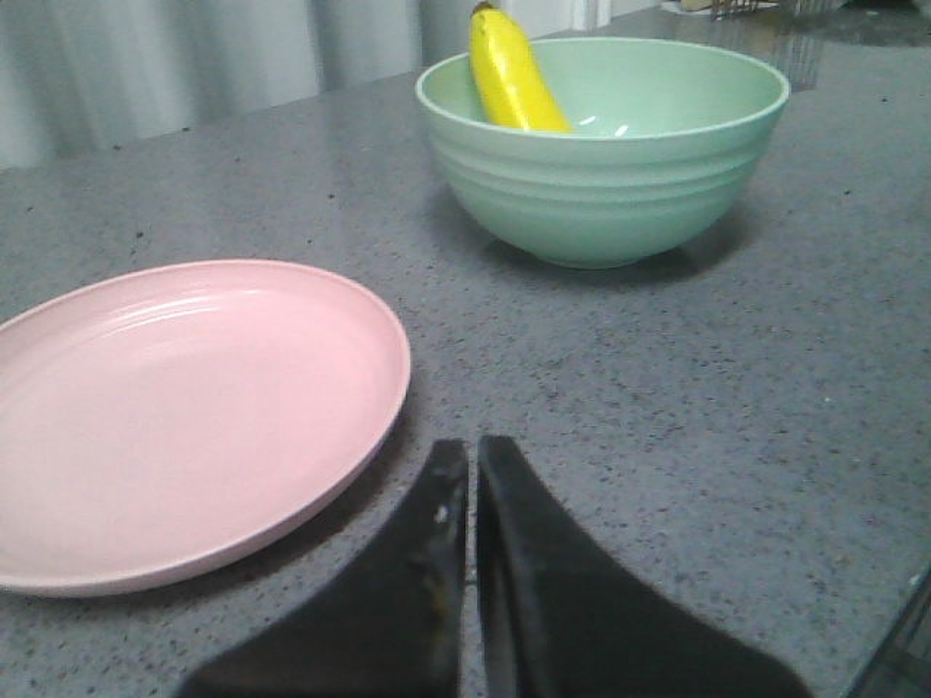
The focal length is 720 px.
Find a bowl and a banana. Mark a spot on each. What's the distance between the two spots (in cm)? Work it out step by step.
Bowl: pixel (674, 119), depth ~ 45.5 cm
Banana: pixel (515, 95), depth ~ 41.8 cm
Offset in the image plane ~ 10.3 cm
Depth offset = 45.5 - 41.8 = 3.7 cm
Straight-line distance = sqrt(offset in the image plane**2 + depth offset**2) = sqrt(10.3**2 + 3.7**2) = 10.9 cm
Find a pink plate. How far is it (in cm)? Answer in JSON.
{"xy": [192, 406], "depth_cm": 31.3}
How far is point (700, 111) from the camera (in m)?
0.440
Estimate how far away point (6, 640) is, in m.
0.226
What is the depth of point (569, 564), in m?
0.074
